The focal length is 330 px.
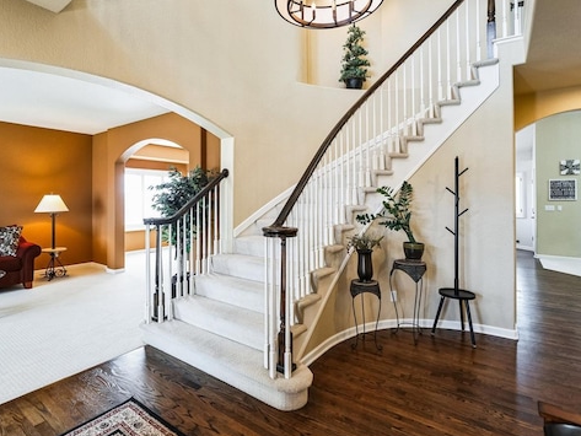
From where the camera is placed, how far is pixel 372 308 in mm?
3775

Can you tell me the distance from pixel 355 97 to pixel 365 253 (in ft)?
9.19

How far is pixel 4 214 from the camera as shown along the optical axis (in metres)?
5.72

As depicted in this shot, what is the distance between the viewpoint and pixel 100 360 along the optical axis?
115 inches

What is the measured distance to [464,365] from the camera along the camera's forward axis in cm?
298

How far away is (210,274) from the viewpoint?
359cm

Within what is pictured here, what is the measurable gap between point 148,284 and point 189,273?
0.44 meters

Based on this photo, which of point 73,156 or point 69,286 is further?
point 73,156

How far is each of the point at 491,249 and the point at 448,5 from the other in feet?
12.8

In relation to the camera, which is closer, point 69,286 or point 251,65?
point 251,65

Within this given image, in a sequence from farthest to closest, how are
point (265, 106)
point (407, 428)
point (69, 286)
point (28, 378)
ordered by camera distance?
point (69, 286) > point (265, 106) > point (28, 378) > point (407, 428)

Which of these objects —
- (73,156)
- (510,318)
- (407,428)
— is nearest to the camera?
(407,428)

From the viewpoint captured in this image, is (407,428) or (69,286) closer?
(407,428)

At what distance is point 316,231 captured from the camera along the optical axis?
3209 millimetres

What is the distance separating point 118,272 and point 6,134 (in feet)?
10.6

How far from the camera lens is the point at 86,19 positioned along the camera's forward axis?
102 inches

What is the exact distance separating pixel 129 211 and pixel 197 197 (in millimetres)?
6184

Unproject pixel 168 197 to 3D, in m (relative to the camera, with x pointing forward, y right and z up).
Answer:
(3.83, -1.46, 0.25)

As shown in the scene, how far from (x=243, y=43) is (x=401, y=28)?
9.61 ft

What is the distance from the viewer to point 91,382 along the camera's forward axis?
8.47ft

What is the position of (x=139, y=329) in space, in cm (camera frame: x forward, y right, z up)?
(360, -168, -122)

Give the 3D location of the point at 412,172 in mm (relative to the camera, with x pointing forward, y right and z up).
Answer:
(3802, 1344, 519)

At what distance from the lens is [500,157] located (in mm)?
3543
